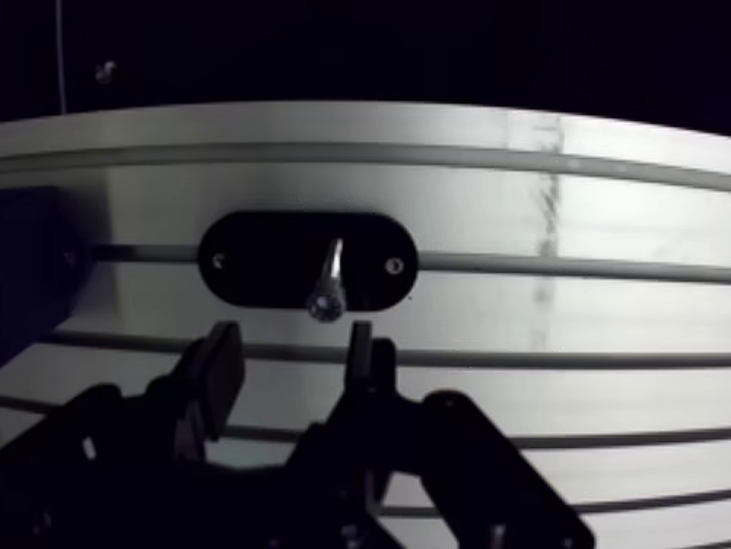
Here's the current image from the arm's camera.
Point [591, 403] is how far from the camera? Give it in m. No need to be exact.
0.28 meters
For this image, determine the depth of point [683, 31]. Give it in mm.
227 millimeters
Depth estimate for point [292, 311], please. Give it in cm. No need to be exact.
28 centimeters
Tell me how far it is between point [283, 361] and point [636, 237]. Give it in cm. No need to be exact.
19 centimeters
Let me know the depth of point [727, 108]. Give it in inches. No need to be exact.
9 inches
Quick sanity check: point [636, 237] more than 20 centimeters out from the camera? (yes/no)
Yes
